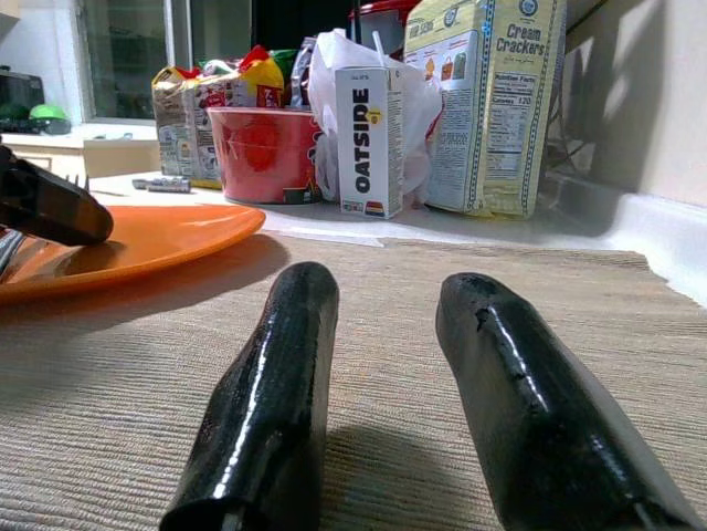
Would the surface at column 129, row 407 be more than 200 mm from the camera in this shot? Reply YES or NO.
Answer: NO
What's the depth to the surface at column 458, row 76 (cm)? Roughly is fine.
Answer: 36 cm
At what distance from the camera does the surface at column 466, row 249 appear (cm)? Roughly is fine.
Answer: 27 cm
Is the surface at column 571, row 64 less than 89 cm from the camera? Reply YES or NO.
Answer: YES
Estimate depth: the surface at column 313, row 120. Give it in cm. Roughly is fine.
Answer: 40 cm
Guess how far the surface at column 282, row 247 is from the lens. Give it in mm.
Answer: 259 mm
